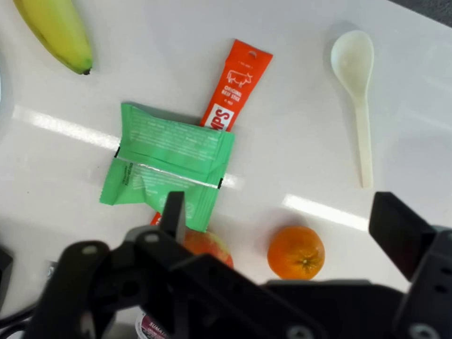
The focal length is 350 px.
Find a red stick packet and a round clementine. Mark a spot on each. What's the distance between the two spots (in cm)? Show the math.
Red stick packet: at (247, 61), depth ≈ 29.0 cm
Round clementine: at (295, 251), depth ≈ 30.9 cm
Offset across the image ≈ 17.0 cm
Depth offset = 30.9 − 29.0 = 1.9 cm
Distance = √(offset across the image² + depth offset²) = √(17.0² + 1.9²) = 17.1 cm
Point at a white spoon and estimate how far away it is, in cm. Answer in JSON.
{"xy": [352, 54], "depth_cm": 29.4}
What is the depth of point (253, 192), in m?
0.33
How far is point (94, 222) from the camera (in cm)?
33.2
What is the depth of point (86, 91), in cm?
29.6
